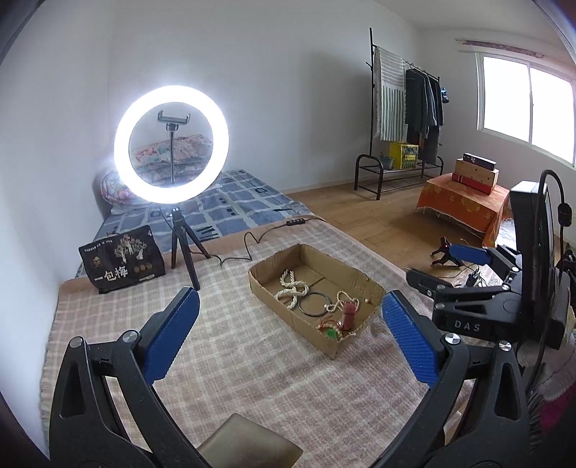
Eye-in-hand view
How far is point (376, 397) away from point (210, 206)?
A) 2.00 m
B) 1.00 m
B

Could you check if point (291, 307) is closer to the camera than 0.6 m?
A) No
B) Yes
B

i need the depth for point (376, 397)
A) 0.13 m
B) 0.06 m
C) 0.26 m
C

Between point (414, 219) and point (210, 206), which is nearer the lens?
A) point (210, 206)
B) point (414, 219)
A

Please tell me whether point (201, 334) or point (318, 245) is farther from the camera.
A) point (318, 245)
B) point (201, 334)
A

